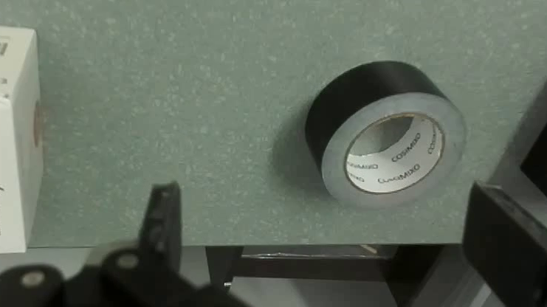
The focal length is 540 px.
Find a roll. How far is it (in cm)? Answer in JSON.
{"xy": [376, 159], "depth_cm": 48.1}
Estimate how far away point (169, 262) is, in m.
0.128
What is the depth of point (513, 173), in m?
0.525
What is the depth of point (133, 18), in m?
0.388
